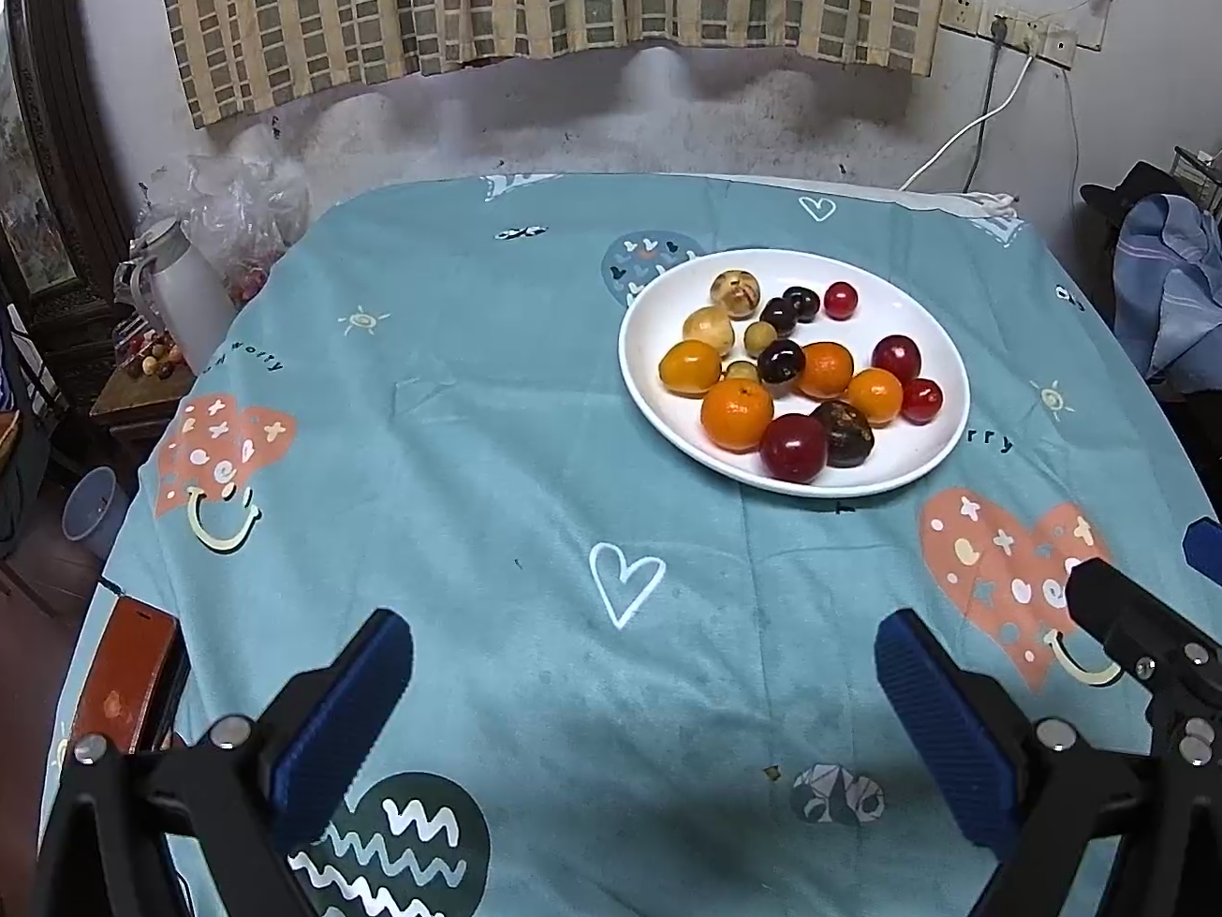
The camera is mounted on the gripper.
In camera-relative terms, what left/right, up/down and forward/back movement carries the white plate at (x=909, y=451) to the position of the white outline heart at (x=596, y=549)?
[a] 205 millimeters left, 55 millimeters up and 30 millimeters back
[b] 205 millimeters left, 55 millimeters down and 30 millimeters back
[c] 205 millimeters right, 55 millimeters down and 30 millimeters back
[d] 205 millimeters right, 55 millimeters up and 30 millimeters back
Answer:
[b]
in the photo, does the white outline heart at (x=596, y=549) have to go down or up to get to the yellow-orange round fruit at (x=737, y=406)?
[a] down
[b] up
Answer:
[b]
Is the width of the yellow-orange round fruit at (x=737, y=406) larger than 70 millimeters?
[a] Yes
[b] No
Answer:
[b]
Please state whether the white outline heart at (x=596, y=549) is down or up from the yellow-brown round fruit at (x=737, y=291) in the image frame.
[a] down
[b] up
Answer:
[a]
